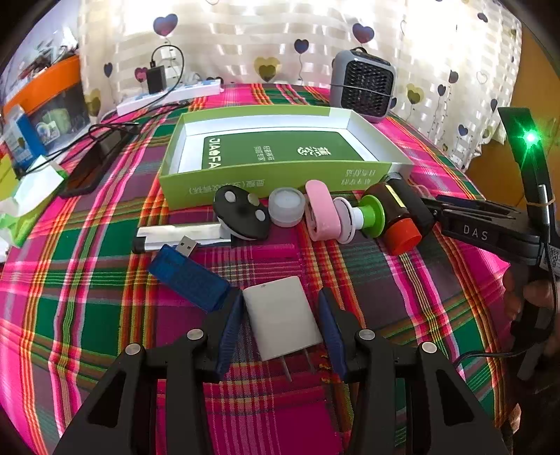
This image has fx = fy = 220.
Are the camera and the surface at (323, 370) separated by more than 80 mm? -> Yes
Say which is more distant from the camera: the surface at (204, 167) or the surface at (356, 369). -> The surface at (204, 167)
Range to the surface at (363, 263) (mm)? -> 149 mm
Which sits further from the lens, the surface at (169, 339) or the surface at (339, 127)? -> The surface at (339, 127)
I'd like the distance from the camera to the surface at (140, 212). Report lengths in mm. -> 160 mm
